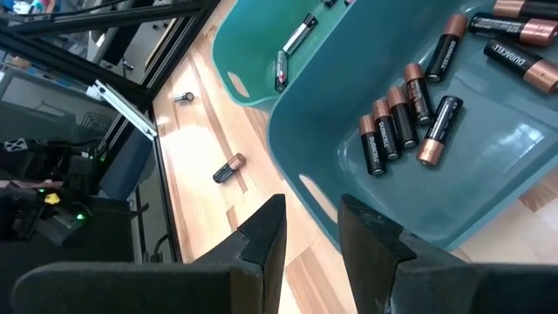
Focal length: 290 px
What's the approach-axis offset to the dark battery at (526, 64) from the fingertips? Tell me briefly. 3.3 inches forward.
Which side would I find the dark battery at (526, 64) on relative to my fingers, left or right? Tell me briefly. Looks like right.
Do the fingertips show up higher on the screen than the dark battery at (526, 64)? No.
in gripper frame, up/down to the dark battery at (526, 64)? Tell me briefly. Target offset 2.0 inches up.
